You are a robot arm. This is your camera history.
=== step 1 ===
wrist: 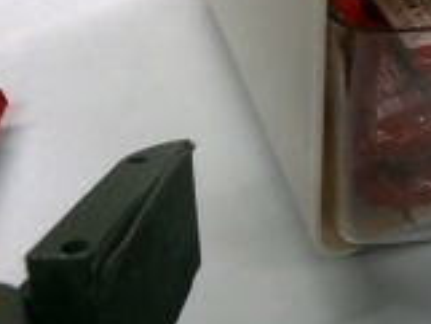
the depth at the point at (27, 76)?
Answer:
approximately 213 mm
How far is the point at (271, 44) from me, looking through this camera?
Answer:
approximately 115 mm
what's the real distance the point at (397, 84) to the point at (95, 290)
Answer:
approximately 55 mm
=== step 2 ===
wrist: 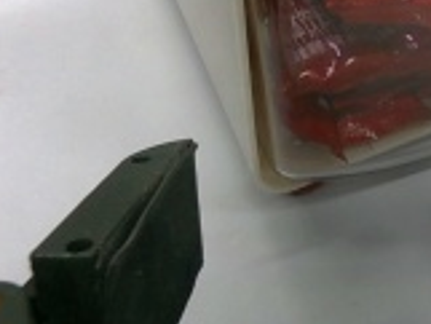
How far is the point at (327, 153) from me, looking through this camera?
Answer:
approximately 136 mm
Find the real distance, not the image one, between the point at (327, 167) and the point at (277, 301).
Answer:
approximately 36 mm
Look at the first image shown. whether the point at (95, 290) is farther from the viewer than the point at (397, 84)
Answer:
no
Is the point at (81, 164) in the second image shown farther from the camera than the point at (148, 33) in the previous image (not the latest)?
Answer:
no
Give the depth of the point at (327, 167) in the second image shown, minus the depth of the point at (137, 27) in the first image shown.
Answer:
-85 mm
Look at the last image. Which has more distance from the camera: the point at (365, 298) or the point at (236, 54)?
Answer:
the point at (365, 298)
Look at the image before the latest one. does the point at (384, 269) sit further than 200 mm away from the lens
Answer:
no
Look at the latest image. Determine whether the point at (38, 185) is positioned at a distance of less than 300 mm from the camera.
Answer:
yes
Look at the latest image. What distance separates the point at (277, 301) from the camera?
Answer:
approximately 145 mm
